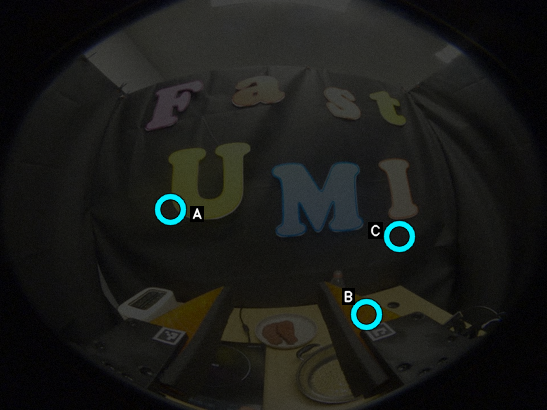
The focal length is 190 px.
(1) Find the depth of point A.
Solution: About 26.4 in.
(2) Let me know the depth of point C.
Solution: Point C sits about 27.6 in away.
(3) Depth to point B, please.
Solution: That's 3.2 in.
